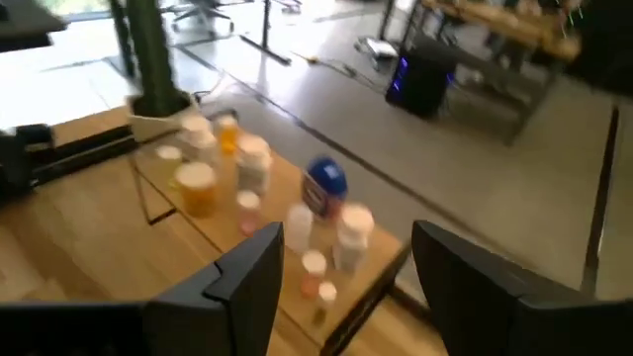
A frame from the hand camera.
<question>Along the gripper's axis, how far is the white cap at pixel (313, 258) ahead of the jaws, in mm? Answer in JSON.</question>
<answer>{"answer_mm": 210}</answer>
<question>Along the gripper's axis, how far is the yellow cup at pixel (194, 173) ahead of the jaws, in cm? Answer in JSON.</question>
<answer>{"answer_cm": 30.0}</answer>
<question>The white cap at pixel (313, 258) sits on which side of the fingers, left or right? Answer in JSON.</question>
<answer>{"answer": "left"}</answer>
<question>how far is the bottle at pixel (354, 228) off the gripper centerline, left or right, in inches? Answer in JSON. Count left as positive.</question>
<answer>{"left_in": -1.0}</answer>
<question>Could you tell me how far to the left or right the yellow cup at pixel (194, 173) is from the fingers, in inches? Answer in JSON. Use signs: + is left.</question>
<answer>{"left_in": 7.1}</answer>
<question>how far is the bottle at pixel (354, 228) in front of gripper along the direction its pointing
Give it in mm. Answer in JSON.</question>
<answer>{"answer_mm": 235}</answer>
